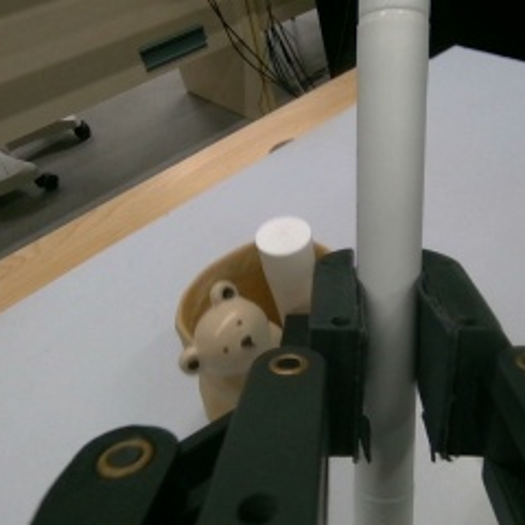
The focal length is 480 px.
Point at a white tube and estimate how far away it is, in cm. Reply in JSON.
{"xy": [379, 22], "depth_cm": 8.1}
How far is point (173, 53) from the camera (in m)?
1.41
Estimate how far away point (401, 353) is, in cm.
9.2
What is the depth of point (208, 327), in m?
0.17
